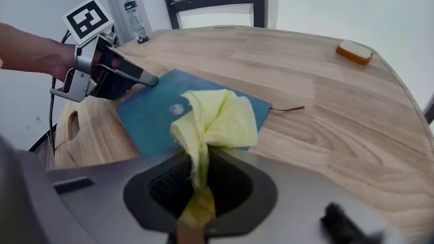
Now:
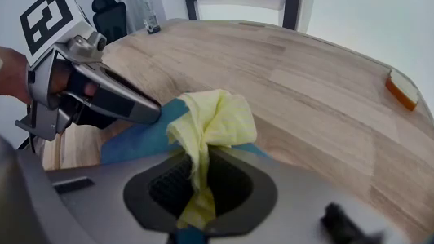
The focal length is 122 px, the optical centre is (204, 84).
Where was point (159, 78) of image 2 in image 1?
[153, 68]
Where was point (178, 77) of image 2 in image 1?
[168, 65]
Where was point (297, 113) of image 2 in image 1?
[248, 70]
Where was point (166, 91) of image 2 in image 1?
[159, 72]
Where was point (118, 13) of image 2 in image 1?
hidden
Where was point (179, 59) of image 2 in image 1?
[168, 56]
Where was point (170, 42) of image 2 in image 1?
[159, 47]
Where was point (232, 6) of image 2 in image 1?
[209, 15]
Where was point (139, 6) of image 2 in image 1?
[128, 20]
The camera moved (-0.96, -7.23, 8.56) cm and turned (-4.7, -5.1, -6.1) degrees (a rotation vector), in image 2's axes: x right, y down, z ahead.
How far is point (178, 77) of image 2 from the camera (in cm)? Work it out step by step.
Same point in image 1: (168, 65)
Lens distortion: small
With the camera's turn undone = (168, 65) rotated by (4.7, 5.1, 6.1) degrees = (182, 52)
Disparity in y = 52 − 77 = -25 px
Pixels from centre = 52 − 84 = -32 px
Depth = (focal length × move down − pixels from centre × move ahead) / disparity = (122 × (-7.23) − (-32) × 8.56) / (-25) = (-882.06 − (-273.92)) / (-25) = -608.14 / (-25) = 24.3 cm
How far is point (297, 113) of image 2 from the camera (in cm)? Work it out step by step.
Same point in image 1: (248, 70)
Lens distortion: too large to triangulate
Depth ≈ 13.3 cm
